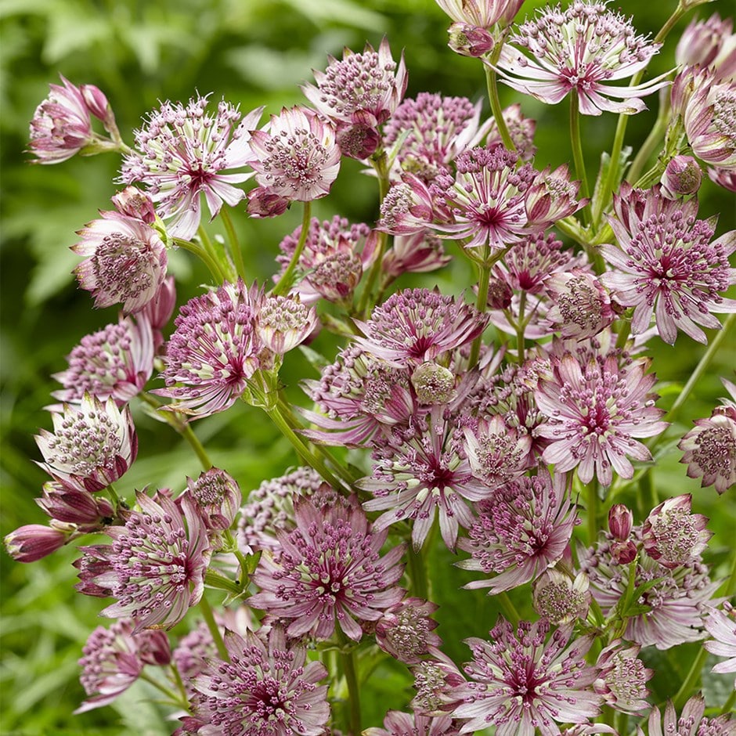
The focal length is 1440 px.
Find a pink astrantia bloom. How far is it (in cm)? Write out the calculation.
Pixel: (329, 573)
Edges: (250, 603), (402, 546)
Size in the image = sqrt((402 - 250)**2 + (603 - 546)**2) = 162 px
Physical size ~ 3.2 cm
Depth = focal length * physical size / size in the image = 1440 * 3.2 / 162 = 28.4 cm
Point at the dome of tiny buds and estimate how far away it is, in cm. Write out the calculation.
Pixel: (89, 444)
Edges: (42, 467), (132, 421)
Size in the image = sqrt((132 - 42)**2 + (467 - 421)**2) = 101 px
Physical size ~ 2.0 cm
Depth = focal length * physical size / size in the image = 1440 * 2.0 / 101 = 28.5 cm
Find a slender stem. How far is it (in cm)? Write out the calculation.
Pixel: (578, 153)
Edges: (571, 92), (587, 223)
Size in the image = sqrt((587 - 571)**2 + (223 - 92)**2) = 132 px
Physical size ~ 2.7 cm
Depth = focal length * physical size / size in the image = 1440 * 2.7 / 132 = 29.5 cm
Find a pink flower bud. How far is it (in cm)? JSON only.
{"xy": [469, 40], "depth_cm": 28.7}
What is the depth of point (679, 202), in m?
0.287
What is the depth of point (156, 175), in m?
0.300
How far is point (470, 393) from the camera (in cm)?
28.8
